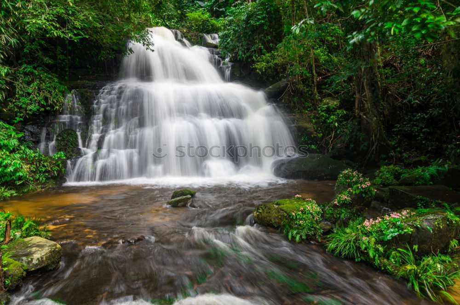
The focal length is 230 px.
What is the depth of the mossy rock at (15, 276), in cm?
265.2
